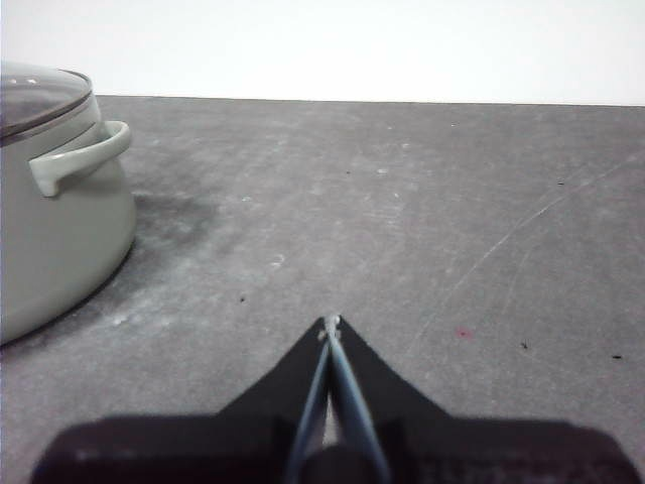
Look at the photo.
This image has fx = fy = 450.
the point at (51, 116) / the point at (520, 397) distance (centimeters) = 32.4
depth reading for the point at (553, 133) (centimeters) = 58.7
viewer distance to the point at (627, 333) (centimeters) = 28.9
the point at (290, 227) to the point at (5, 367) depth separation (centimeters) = 13.2
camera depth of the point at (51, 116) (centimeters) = 28.2
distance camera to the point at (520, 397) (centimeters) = 25.3
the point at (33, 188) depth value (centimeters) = 27.0
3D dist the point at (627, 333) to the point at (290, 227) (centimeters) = 27.2
